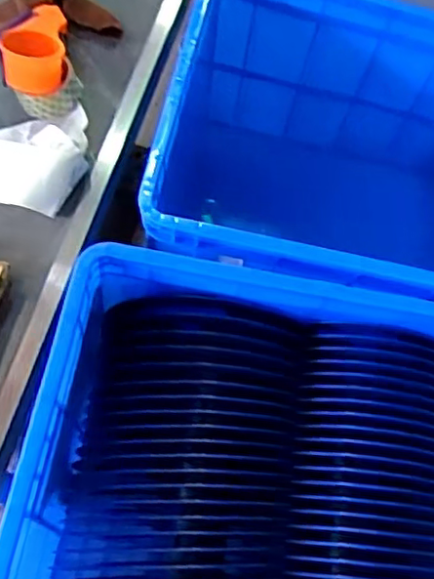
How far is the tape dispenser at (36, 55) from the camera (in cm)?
84.1
